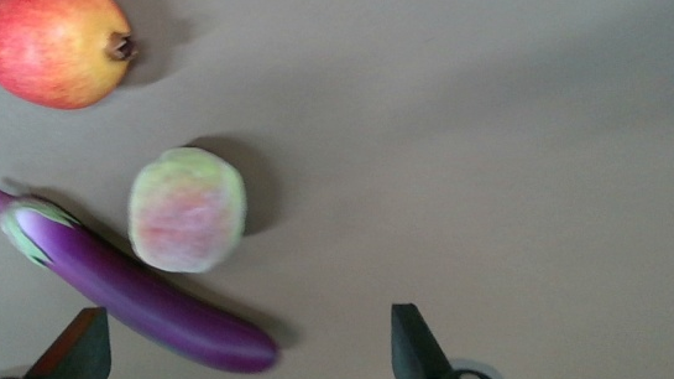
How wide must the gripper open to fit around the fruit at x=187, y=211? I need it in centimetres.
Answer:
7.3 cm
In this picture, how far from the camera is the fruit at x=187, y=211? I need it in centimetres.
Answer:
27.6 cm
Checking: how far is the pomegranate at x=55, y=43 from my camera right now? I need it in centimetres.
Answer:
24.6 cm
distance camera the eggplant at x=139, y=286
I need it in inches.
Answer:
13.1 in
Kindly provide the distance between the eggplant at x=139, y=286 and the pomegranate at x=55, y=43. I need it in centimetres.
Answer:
17.5 cm
